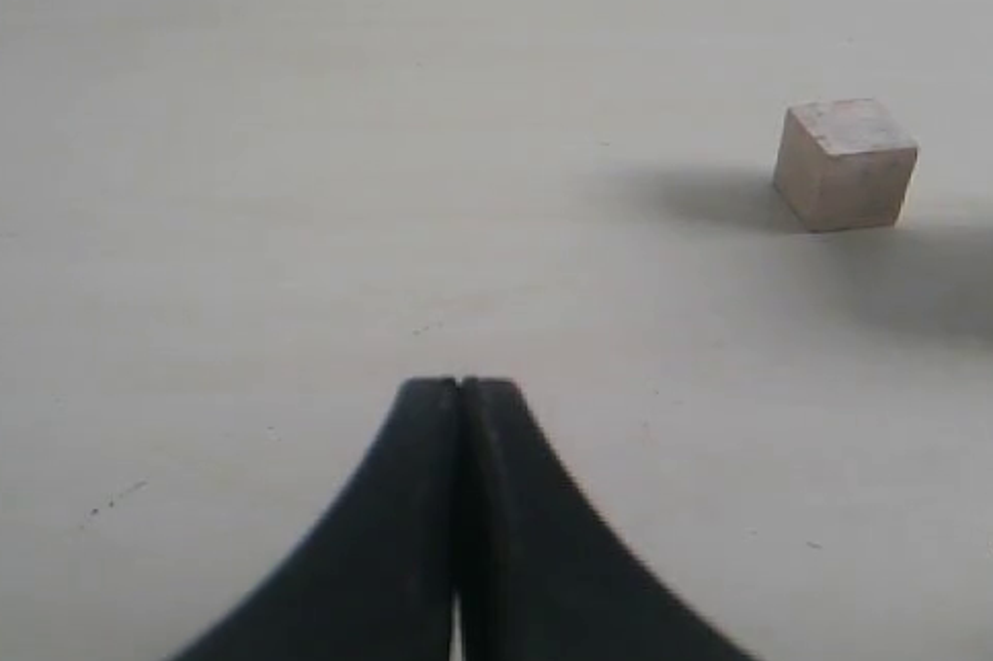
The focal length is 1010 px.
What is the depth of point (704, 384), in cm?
35.9
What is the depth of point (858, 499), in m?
0.320
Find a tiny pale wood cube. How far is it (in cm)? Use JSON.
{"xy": [846, 159], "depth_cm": 40.8}
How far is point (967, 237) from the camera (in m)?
0.426
